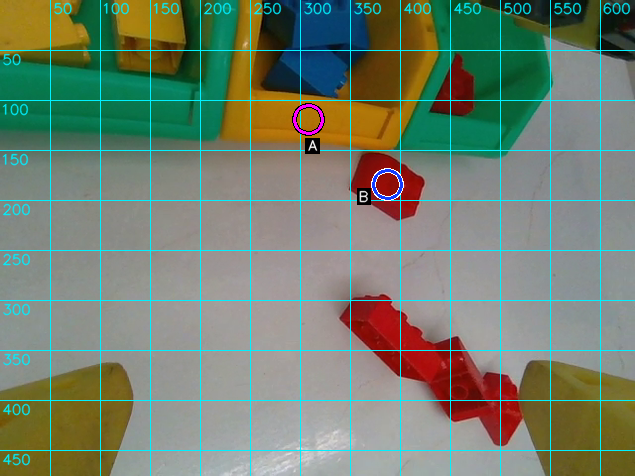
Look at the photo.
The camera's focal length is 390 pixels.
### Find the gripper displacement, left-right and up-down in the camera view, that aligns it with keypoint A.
left 8mm / up 36mm

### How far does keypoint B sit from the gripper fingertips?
approximately 198mm

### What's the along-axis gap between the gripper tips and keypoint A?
approximately 161mm

